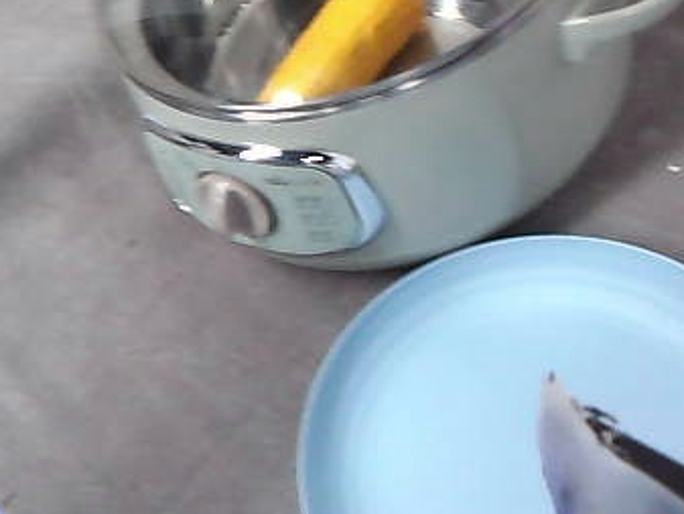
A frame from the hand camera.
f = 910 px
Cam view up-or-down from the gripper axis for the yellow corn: up
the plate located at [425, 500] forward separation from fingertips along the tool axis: 21 cm
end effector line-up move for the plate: right: 8 cm; down: 17 cm
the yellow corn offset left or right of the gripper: right: 7 cm
